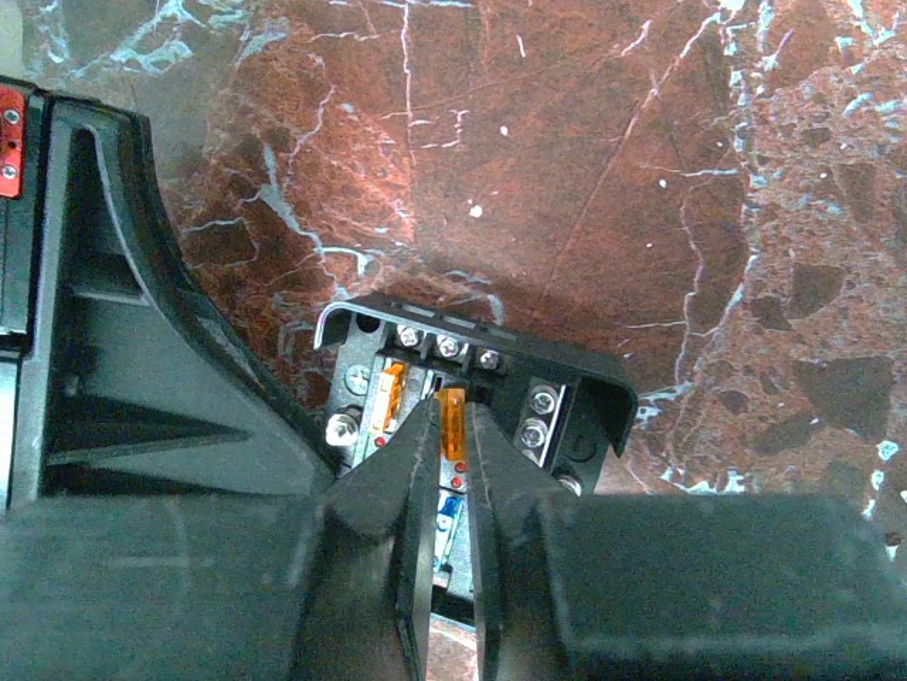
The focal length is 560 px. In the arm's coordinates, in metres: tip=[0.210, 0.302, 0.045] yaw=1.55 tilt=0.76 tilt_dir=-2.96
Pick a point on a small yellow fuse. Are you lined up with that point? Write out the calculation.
Small yellow fuse: pixel (451, 397)
Where the gripper would land if lowered straight down: (459, 386)
Offset right in the image ≈ 0.004 m
Offset up in the image ≈ 0.004 m
Image right, in the arm's axes = (cos(yaw), sin(yaw)) = (cos(1.55), sin(1.55)) = (0.021, 1.000)
Image up, in the arm's axes = (-sin(yaw), cos(yaw)) = (-1.000, 0.021)
Move = offset right × image right + offset up × image up = 0.004 × (0.021, 1.000) + 0.004 × (-1.000, 0.021) = (-0.004, 0.004) m
New position = tip + move = (0.210, 0.302) + (-0.004, 0.004) = (0.206, 0.306) m
Distance to move = √((-0.004)² + 0.004²) = 0.006 m
Lined up (within 0.02 m)? 0.006 < 0.02, so yes
